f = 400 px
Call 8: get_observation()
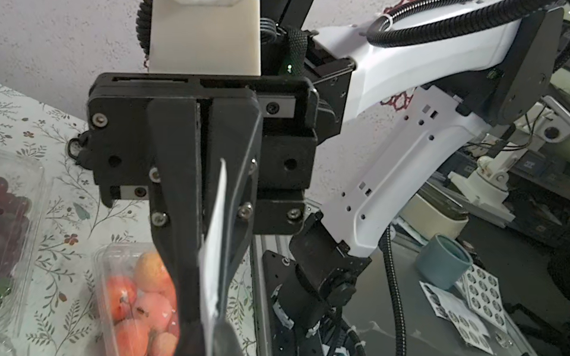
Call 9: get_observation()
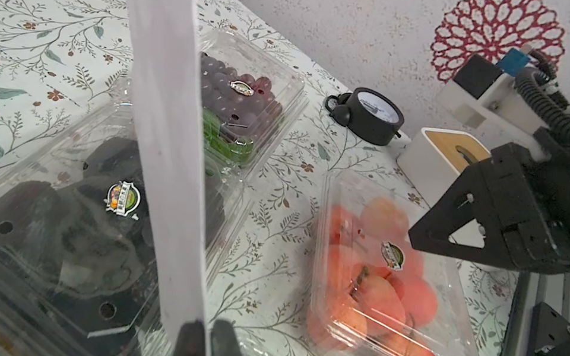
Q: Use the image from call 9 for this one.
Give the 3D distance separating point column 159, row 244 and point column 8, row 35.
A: 453 millimetres.
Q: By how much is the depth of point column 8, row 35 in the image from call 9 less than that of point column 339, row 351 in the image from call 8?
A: 183 millimetres.
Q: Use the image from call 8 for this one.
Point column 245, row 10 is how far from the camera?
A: 142 millimetres.
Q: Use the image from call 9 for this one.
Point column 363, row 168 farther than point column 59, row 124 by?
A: 207 millimetres.
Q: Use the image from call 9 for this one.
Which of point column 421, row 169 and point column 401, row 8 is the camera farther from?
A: Point column 401, row 8.
